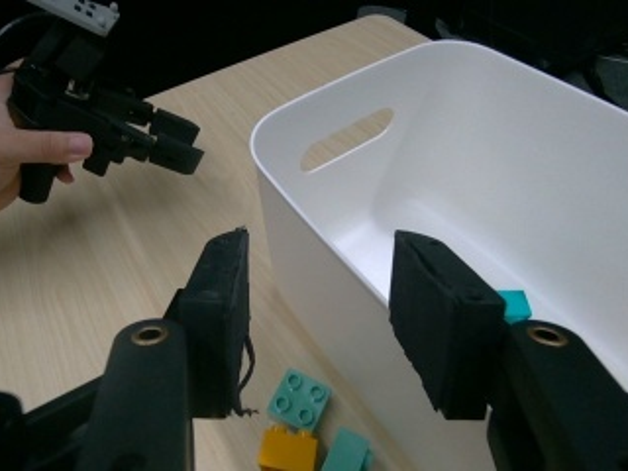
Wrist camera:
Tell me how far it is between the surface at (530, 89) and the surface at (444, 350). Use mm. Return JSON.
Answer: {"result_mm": 248}
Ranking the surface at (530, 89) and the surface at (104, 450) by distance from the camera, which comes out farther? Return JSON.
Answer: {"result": "surface at (530, 89)"}
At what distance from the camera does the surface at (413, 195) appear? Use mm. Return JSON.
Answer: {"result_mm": 381}
